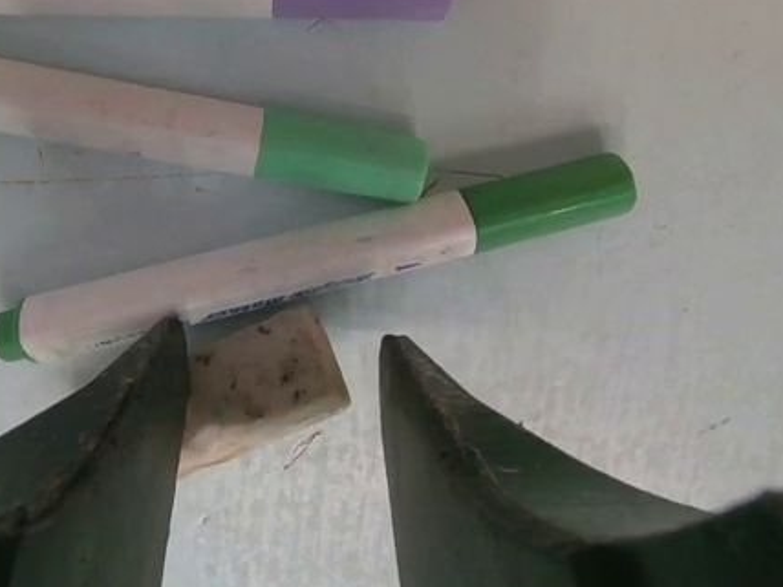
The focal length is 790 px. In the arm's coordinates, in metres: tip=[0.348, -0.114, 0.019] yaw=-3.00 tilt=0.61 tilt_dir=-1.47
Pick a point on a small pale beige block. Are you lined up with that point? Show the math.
Small pale beige block: at (269, 390)
Where the gripper would land if it went straight down: (279, 350)
Offset right in the picture ≈ -0.002 m
Offset up in the picture ≈ -0.006 m
Picture right, in the arm's axes = (cos(yaw), sin(yaw)) = (cos(-3.00), sin(-3.00)) = (-0.990, -0.141)
Picture up, in the arm's axes = (-sin(yaw), cos(yaw)) = (0.141, -0.990)
Move = offset right · picture right + offset up · picture up = -0.002 · (-0.990, -0.141) + (-0.006) · (0.141, -0.990) = (0.001, 0.006) m
New position = tip + move = (0.348, -0.114) + (0.001, 0.006) = (0.349, -0.108) m
Length of the move = √(0.001² + 0.006²) = 0.006 m
Lined up (within 0.02 m)? 0.006 < 0.02, so yes
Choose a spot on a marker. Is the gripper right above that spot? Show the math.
Marker: at (236, 280)
Where the gripper would land if it went straight down: (279, 350)
Offset right in the picture ≈ -0.008 m
Offset up in the picture ≈ 0.013 m
Picture right, in the arm's axes = (cos(yaw), sin(yaw)) = (cos(-3.00), sin(-3.00)) = (-0.990, -0.141)
Picture up, in the arm's axes = (-sin(yaw), cos(yaw)) = (0.141, -0.990)
Move = offset right · picture right + offset up · picture up = -0.008 · (-0.990, -0.141) + 0.013 · (0.141, -0.990) = (0.010, -0.012) m
New position = tip + move = (0.348, -0.114) + (0.010, -0.012) = (0.358, -0.126) m
Length of the move = √(0.010² + (-0.012)²) = 0.016 m
Lined up (within 0.02 m)? 0.016 < 0.02, so yes
